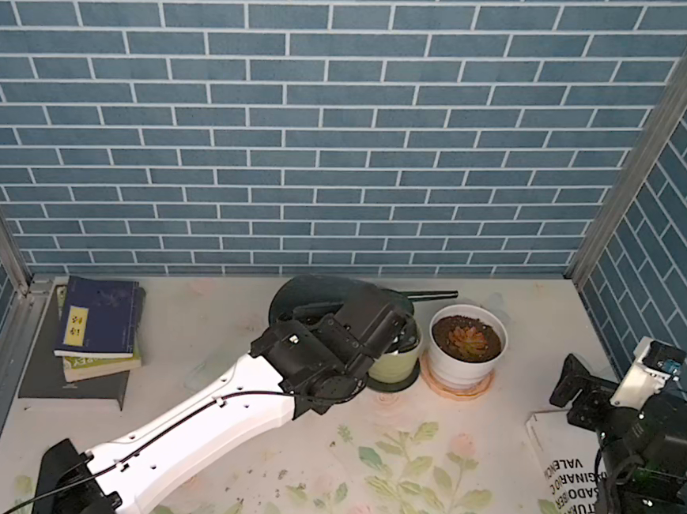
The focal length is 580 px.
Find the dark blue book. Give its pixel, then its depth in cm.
(88, 299), 108.7 cm
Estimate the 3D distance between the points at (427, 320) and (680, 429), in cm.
45.7
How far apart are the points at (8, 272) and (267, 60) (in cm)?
70.0
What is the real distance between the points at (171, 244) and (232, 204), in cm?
17.1
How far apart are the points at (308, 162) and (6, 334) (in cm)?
70.3
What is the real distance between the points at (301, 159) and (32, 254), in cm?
60.3
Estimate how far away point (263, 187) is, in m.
1.099
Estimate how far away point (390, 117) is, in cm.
98.9
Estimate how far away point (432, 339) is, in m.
0.989
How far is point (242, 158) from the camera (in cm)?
105.0
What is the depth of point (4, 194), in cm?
111.1
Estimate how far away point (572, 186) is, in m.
1.106
